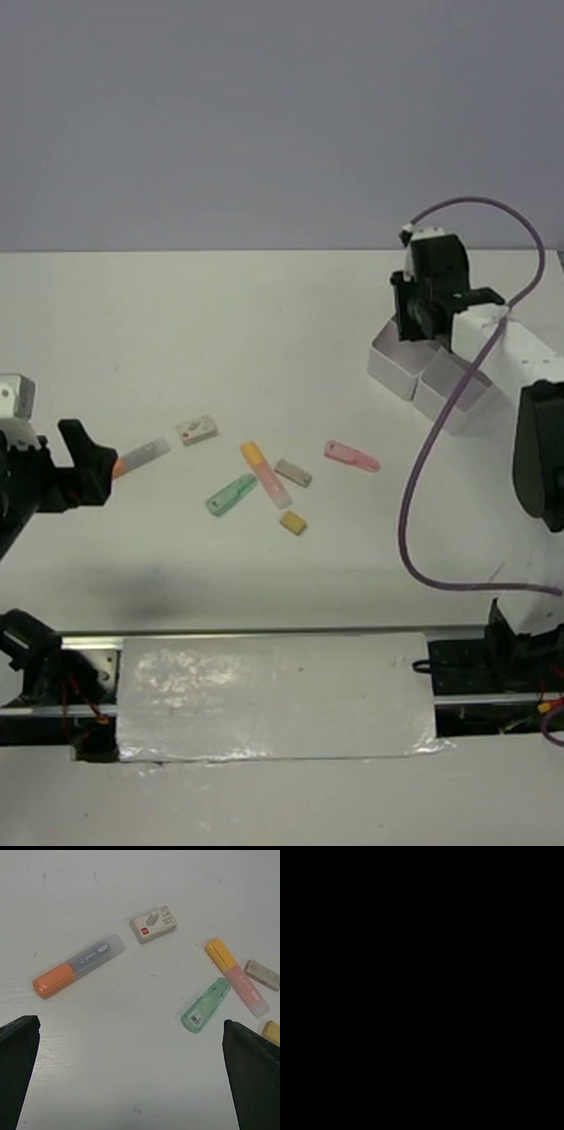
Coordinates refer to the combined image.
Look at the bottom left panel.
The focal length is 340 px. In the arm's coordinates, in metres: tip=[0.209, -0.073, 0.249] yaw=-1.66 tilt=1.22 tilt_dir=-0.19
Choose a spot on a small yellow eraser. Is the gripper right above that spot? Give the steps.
Small yellow eraser: at (277, 1031)
Where the gripper would land: (79, 1070)
Offset right in the picture: about 0.245 m
Offset up in the picture: about 0.052 m
Picture right, in the arm's axes = (cos(yaw), sin(yaw)) = (cos(-1.66), sin(-1.66)) = (-0.089, -0.996)
Picture up, in the arm's axes = (-sin(yaw), cos(yaw)) = (0.996, -0.089)
Move = offset right * picture right + offset up * picture up = 0.245 * (-0.089, -0.996) + 0.052 * (0.996, -0.089) = (0.030, -0.249) m
Goal = tip + move = (0.209, -0.073) + (0.030, -0.249) = (0.239, -0.322) m
Length of the move = sqrt(0.030^2 + (-0.249)^2) = 0.251 m
Lined up (within 0.02 m)? 0.251 >= 0.02, so no
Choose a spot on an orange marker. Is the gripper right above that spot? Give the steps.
Orange marker: at (80, 964)
Where the gripper would land: (79, 1070)
Offset right in the picture: about -0.008 m
Offset up in the picture: about 0.117 m
Picture right, in the arm's axes = (cos(yaw), sin(yaw)) = (cos(-1.66), sin(-1.66)) = (-0.089, -0.996)
Picture up, in the arm's axes = (-sin(yaw), cos(yaw)) = (0.996, -0.089)
Move = offset right * picture right + offset up * picture up = -0.008 * (-0.089, -0.996) + 0.117 * (0.996, -0.089) = (0.117, -0.002) m
Goal = tip + move = (0.209, -0.073) + (0.117, -0.002) = (0.326, -0.075) m
Length of the move = sqrt(0.117^2 + (-0.002)^2) = 0.117 m
Lined up (within 0.02 m)? 0.117 >= 0.02, so no
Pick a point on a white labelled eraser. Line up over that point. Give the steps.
White labelled eraser: at (153, 923)
Where the gripper would land: (79, 1070)
Offset right in the picture: about 0.078 m
Offset up in the picture: about 0.181 m
Picture right, in the arm's axes = (cos(yaw), sin(yaw)) = (cos(-1.66), sin(-1.66)) = (-0.089, -0.996)
Picture up, in the arm's axes = (-sin(yaw), cos(yaw)) = (0.996, -0.089)
Move = offset right * picture right + offset up * picture up = 0.078 * (-0.089, -0.996) + 0.181 * (0.996, -0.089) = (0.173, -0.094) m
Goal = tip + move = (0.209, -0.073) + (0.173, -0.094) = (0.382, -0.167) m
Length of the move = sqrt(0.173^2 + (-0.094)^2) = 0.197 m
Lined up before the move (within 0.02 m)? 0.197 >= 0.02, so no
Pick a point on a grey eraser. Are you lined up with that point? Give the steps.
Grey eraser: at (264, 975)
Where the gripper would land: (79, 1070)
Offset right in the picture: about 0.235 m
Offset up in the picture: about 0.129 m
Picture right, in the arm's axes = (cos(yaw), sin(yaw)) = (cos(-1.66), sin(-1.66)) = (-0.089, -0.996)
Picture up, in the arm's axes = (-sin(yaw), cos(yaw)) = (0.996, -0.089)
Move = offset right * picture right + offset up * picture up = 0.235 * (-0.089, -0.996) + 0.129 * (0.996, -0.089) = (0.108, -0.246) m
Goal = tip + move = (0.209, -0.073) + (0.108, -0.246) = (0.317, -0.319) m
Length of the move = sqrt(0.108^2 + (-0.246)^2) = 0.269 m
Lined up (within 0.02 m)? 0.269 >= 0.02, so no
